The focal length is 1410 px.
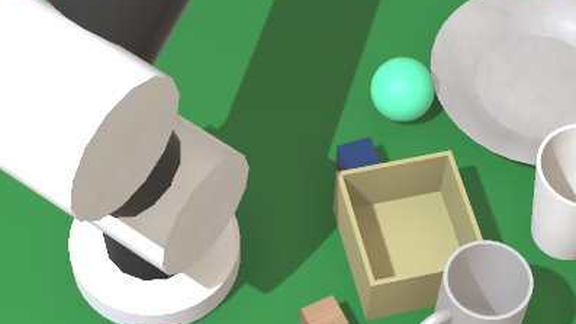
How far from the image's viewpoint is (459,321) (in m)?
1.06

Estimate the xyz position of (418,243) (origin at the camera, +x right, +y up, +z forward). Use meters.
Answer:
(0.111, -0.069, 1.192)

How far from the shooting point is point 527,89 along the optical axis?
1282mm

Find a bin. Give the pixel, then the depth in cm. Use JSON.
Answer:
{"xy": [402, 230], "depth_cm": 119.9}

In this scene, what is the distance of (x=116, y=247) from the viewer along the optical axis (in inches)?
43.54

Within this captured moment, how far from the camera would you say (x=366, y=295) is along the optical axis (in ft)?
3.71

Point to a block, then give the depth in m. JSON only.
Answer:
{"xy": [324, 323], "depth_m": 1.120}

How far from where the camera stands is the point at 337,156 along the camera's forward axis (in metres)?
1.22

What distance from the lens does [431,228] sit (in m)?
1.20

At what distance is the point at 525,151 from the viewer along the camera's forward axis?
1229 mm

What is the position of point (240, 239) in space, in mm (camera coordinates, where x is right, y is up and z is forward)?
(-40, -65, 1195)

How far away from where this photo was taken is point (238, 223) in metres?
1.20
